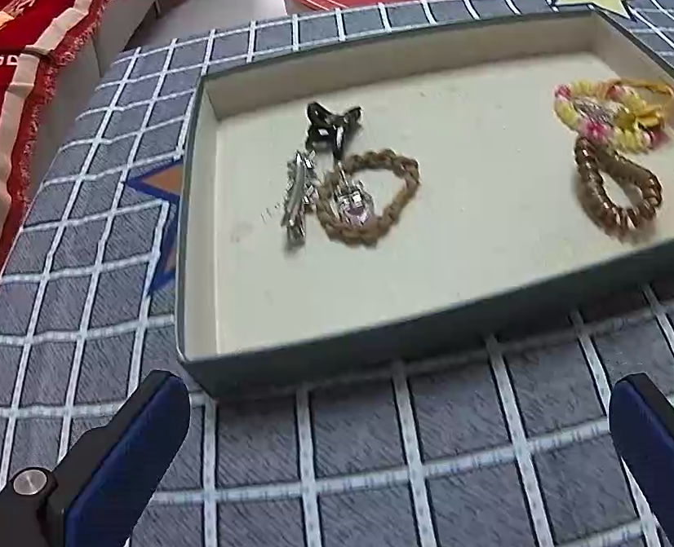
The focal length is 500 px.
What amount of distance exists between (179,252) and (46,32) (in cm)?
112.1

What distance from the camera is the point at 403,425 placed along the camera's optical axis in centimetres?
18.3

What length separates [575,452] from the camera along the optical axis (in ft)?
0.53

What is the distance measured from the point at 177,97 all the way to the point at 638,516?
0.39 meters

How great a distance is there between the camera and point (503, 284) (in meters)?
0.21

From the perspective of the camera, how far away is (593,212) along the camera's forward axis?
0.22 m

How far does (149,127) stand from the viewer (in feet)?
1.12

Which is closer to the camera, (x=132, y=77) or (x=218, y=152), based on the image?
(x=218, y=152)

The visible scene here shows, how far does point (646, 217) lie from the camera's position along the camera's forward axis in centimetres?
20.4

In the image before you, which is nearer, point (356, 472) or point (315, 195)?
point (356, 472)

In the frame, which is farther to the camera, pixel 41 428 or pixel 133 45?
pixel 133 45

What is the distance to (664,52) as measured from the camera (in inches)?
12.30

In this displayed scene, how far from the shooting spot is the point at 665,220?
213mm

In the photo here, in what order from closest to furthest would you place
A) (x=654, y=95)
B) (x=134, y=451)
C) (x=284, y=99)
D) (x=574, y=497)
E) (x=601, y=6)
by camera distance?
(x=134, y=451), (x=574, y=497), (x=654, y=95), (x=284, y=99), (x=601, y=6)

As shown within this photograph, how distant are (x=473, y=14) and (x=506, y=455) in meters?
0.37

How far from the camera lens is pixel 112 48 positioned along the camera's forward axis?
133.4 cm

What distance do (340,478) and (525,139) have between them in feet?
0.67

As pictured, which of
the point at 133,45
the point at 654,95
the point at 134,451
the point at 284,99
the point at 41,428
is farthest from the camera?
the point at 133,45

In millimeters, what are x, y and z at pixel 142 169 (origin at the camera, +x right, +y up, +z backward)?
(-129, 66, -309)

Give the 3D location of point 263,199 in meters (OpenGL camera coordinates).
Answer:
(-0.040, 0.039, -0.267)

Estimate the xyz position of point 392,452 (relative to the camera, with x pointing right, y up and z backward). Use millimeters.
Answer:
(19, -66, -177)

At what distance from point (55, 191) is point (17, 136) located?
71.2 centimetres

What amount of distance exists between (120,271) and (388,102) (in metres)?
0.19
